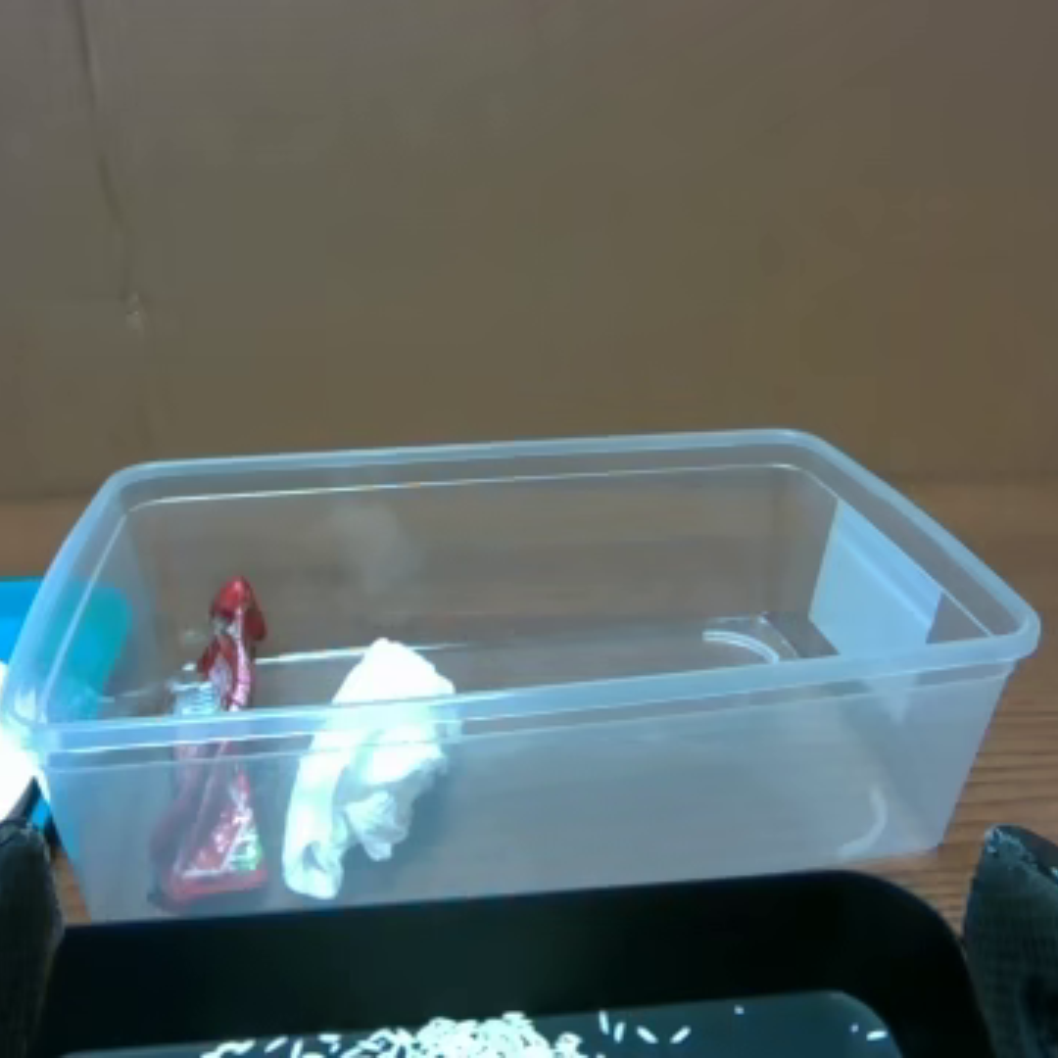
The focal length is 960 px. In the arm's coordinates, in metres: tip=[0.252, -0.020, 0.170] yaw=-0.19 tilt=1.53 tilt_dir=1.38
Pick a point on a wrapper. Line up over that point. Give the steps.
Wrapper: at (216, 771)
Spot straight below the gripper: below the picture
Error right in the picture ~ -0.082 m
Error up in the picture ~ 0.141 m
Picture right, in the arm's axes = (cos(yaw), sin(yaw)) = (cos(-0.19), sin(-0.19)) = (0.982, -0.189)
Picture up, in the arm's axes = (-sin(yaw), cos(yaw)) = (0.189, 0.982)
Move = error right * picture right + error up * picture up = -0.082 * (0.982, -0.189) + 0.141 * (0.189, 0.982) = (-0.054, 0.154) m
New position = tip + move = (0.252, -0.020) + (-0.054, 0.154) = (0.198, 0.134) m
Length of the move = sqrt((-0.054)**2 + 0.154**2) = 0.163 m
Lined up before moving (within 0.02 m)? 0.163 >= 0.02, so no
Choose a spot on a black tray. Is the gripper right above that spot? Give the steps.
Black tray: at (545, 941)
Spot straight below the gripper: below the picture
Error right in the picture ~ 0.012 m
Error up in the picture ~ 0.122 m
Picture right, in the arm's axes = (cos(yaw), sin(yaw)) = (cos(-0.19), sin(-0.19)) = (0.982, -0.189)
Picture up, in the arm's axes = (-sin(yaw), cos(yaw)) = (0.189, 0.982)
Move = error right * picture right + error up * picture up = 0.012 * (0.982, -0.189) + 0.122 * (0.189, 0.982) = (0.035, 0.118) m
New position = tip + move = (0.252, -0.020) + (0.035, 0.118) = (0.287, 0.098) m
Length of the move = sqrt(0.035**2 + 0.118**2) = 0.123 m
Lined up (within 0.02 m)? 0.123 >= 0.02, so no
